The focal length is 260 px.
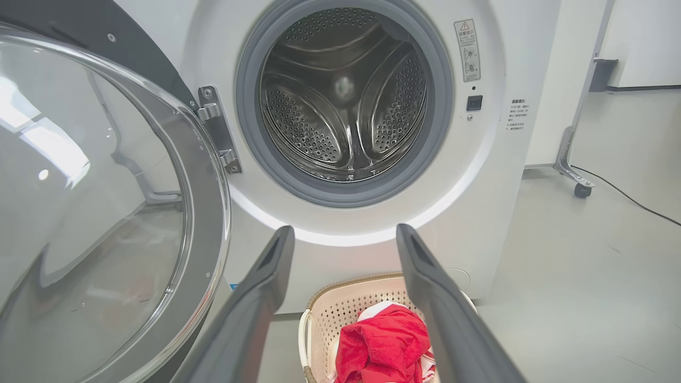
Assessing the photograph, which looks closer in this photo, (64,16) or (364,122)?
(64,16)

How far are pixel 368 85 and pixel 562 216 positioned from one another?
87.1cm

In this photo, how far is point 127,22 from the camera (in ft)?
0.791

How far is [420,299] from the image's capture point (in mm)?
84

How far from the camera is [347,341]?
1.532ft

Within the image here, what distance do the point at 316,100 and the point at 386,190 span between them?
366 millimetres

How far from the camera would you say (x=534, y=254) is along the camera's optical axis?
2.559ft

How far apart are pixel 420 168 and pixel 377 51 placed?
0.356 meters

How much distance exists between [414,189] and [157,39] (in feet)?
1.409

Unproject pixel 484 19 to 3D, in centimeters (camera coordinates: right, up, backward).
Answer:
(18.5, 23.3, -32.2)

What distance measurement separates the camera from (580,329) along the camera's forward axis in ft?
1.892

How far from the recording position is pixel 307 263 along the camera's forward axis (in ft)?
1.642

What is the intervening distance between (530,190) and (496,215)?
2.650 feet

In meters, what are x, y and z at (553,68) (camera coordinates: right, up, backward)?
(0.740, 0.462, -0.868)

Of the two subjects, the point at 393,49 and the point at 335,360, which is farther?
the point at 393,49

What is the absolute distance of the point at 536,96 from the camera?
1.188ft

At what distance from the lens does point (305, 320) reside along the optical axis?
45.0 centimetres

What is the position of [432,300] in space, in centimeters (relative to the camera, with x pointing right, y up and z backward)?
(2.8, -3.0, -7.7)

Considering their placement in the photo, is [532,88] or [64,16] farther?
[532,88]

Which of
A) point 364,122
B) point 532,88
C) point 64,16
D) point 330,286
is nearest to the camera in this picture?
point 64,16

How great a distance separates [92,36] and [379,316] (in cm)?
53.6

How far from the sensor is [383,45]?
606mm

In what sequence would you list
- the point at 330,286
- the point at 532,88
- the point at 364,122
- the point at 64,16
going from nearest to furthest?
the point at 64,16 → the point at 532,88 → the point at 330,286 → the point at 364,122
